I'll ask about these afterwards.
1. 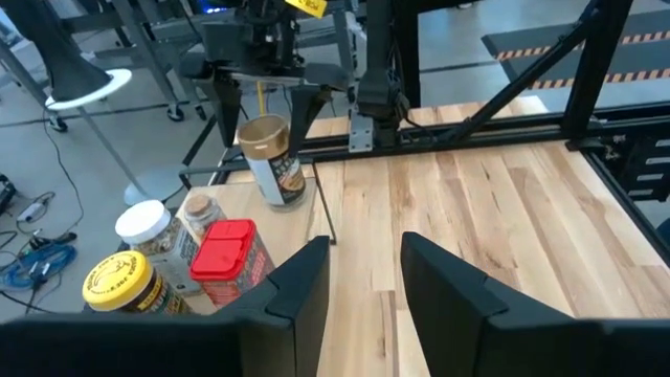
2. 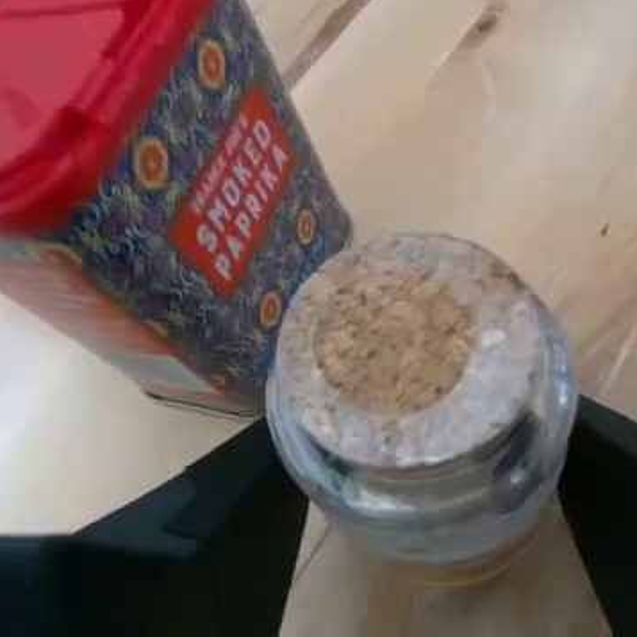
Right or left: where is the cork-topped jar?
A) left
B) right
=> B
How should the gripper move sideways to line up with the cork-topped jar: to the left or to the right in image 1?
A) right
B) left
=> B
